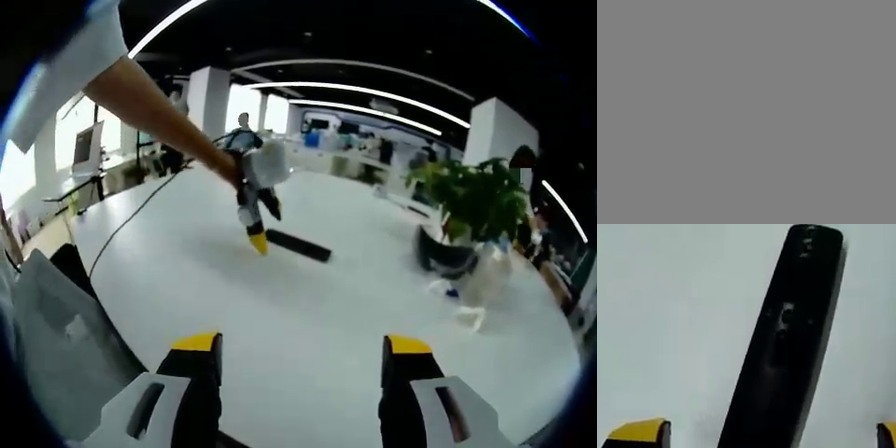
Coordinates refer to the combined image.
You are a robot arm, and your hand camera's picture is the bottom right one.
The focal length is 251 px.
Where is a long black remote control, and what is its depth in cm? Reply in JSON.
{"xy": [784, 346], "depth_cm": 13.3}
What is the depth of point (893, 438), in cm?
8.0
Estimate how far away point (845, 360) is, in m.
0.135
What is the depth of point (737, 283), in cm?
16.7
